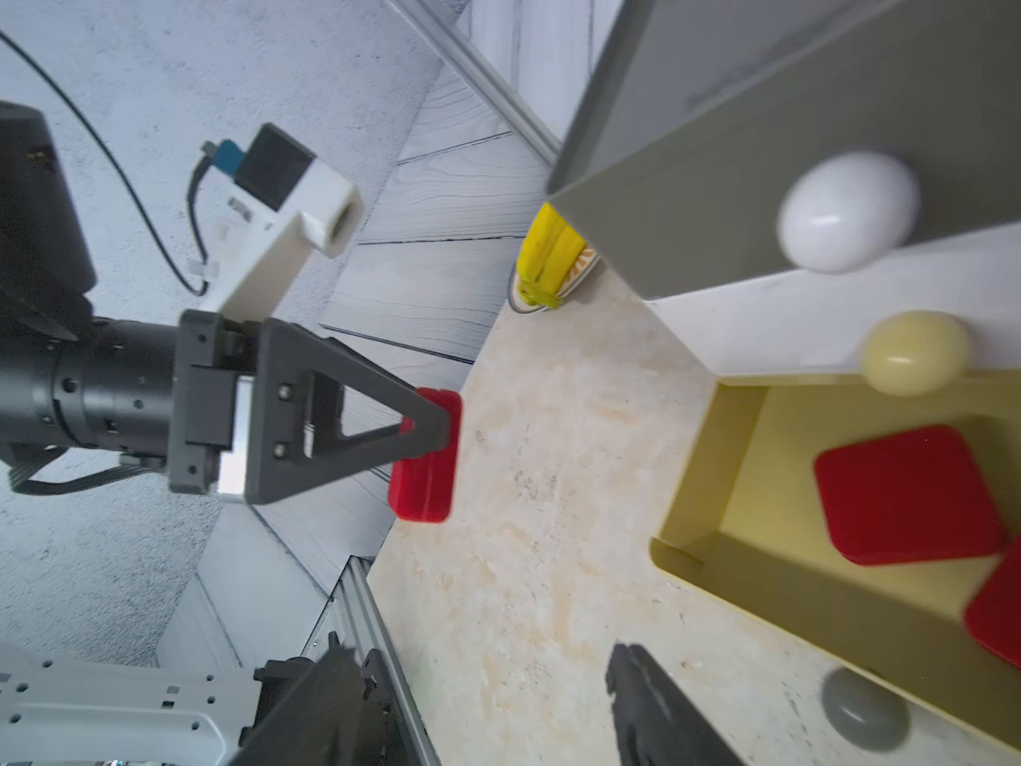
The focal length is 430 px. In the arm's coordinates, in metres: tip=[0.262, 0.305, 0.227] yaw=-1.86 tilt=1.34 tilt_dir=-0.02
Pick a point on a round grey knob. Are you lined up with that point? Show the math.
Round grey knob: at (868, 713)
Spot straight below the gripper: (843, 753)
Error right in the image ≈ 0.025 m
Error up in the image ≈ 0.007 m
Image right, in the arm's axes = (cos(yaw), sin(yaw)) = (cos(-1.86), sin(-1.86)) = (-0.285, -0.958)
Image up, in the arm's axes = (-sin(yaw), cos(yaw)) = (0.958, -0.285)
Move = error right × image right + error up × image up = 0.025 × (-0.285, -0.958) + 0.007 × (0.958, -0.285) = (0.000, -0.026) m
Target = tip + move = (0.262, 0.305) + (0.000, -0.026) = (0.262, 0.279) m
Length of the move = √(0.000² + (-0.026)²) = 0.026 m
Lined up (within 0.02 m)? 0.026 ≥ 0.02, so no
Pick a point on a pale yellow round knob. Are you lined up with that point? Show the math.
Pale yellow round knob: at (915, 355)
Spot straight below the gripper: (843, 753)
Error right in the image ≈ 0.102 m
Error up in the image ≈ 0.081 m
Image right, in the arm's axes = (cos(yaw), sin(yaw)) = (cos(-1.86), sin(-1.86)) = (-0.285, -0.958)
Image up, in the arm's axes = (-sin(yaw), cos(yaw)) = (0.958, -0.285)
Move = error right × image right + error up × image up = 0.102 × (-0.285, -0.958) + 0.081 × (0.958, -0.285) = (0.049, -0.121) m
Target = tip + move = (0.262, 0.305) + (0.049, -0.121) = (0.311, 0.184) m
Length of the move = √(0.049² + (-0.121)²) = 0.131 m
Lined up (within 0.02 m)? 0.131 ≥ 0.02, so no
